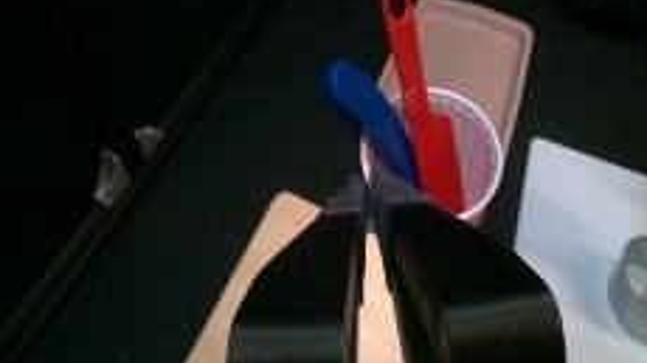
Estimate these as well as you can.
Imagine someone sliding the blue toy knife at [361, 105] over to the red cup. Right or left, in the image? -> Right
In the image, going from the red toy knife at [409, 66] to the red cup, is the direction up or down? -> Down
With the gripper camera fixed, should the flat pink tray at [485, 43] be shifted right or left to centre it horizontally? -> Left
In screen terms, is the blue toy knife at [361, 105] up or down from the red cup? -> Up
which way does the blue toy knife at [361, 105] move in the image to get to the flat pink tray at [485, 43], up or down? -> Up
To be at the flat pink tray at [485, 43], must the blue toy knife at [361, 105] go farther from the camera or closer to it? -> Farther
